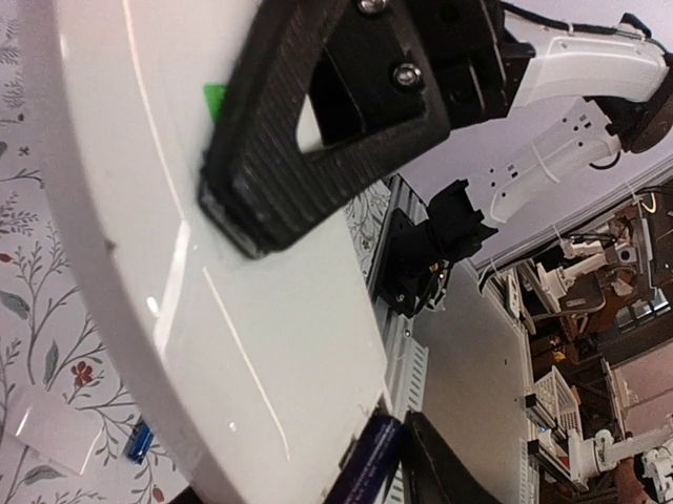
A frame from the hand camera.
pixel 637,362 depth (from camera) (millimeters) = 2363
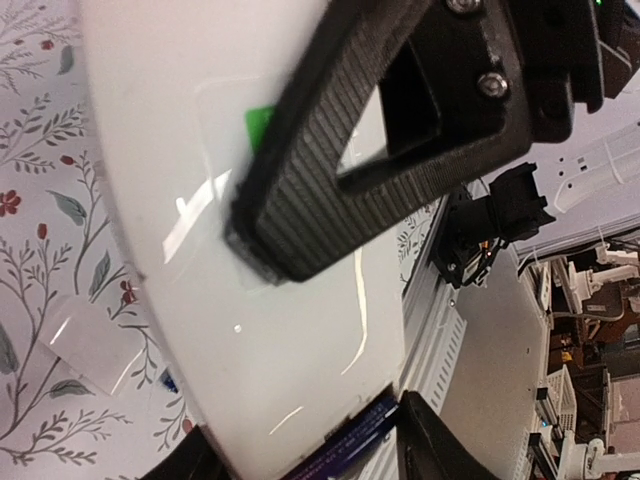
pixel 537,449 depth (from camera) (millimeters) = 503
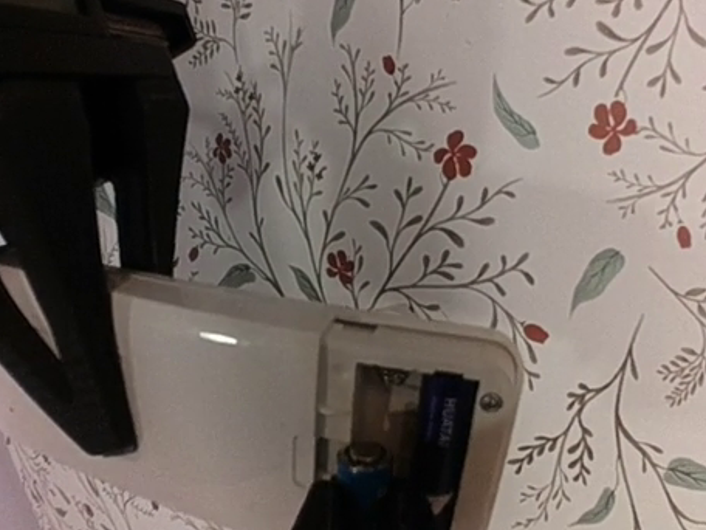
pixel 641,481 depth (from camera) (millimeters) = 192
